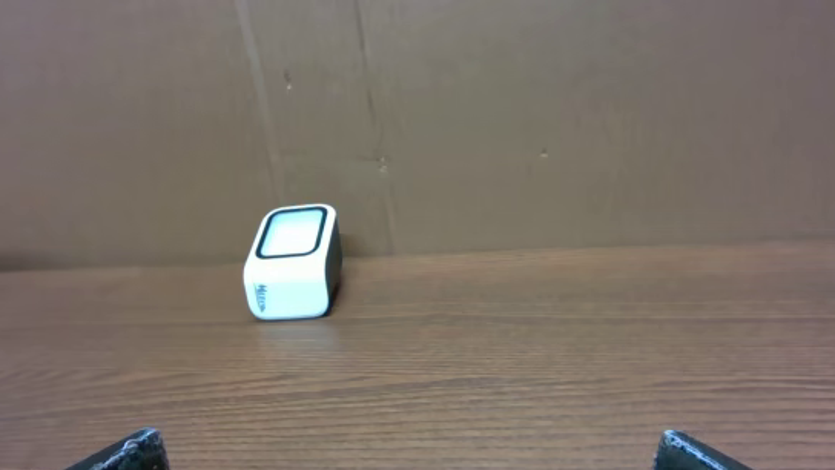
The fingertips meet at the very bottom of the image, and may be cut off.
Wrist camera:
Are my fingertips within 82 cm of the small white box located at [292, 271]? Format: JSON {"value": true}
